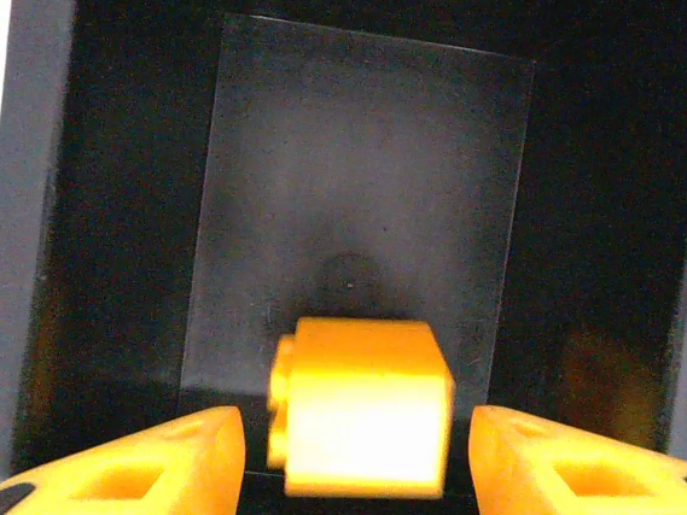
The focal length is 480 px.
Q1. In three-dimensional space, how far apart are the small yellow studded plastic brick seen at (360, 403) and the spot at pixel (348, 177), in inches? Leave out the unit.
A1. 2.8

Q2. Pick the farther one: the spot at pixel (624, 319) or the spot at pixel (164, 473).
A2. spot at pixel (624, 319)

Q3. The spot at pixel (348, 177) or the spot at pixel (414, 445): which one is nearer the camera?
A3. spot at pixel (414, 445)

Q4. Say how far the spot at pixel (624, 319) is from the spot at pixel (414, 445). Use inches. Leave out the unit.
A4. 1.9

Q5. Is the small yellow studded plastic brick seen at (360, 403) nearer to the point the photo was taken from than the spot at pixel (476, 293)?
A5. yes

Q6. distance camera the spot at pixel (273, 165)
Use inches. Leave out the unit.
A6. 5.8

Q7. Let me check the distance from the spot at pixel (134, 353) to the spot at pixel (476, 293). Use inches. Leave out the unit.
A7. 3.9

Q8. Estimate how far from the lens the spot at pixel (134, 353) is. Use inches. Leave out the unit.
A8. 4.4

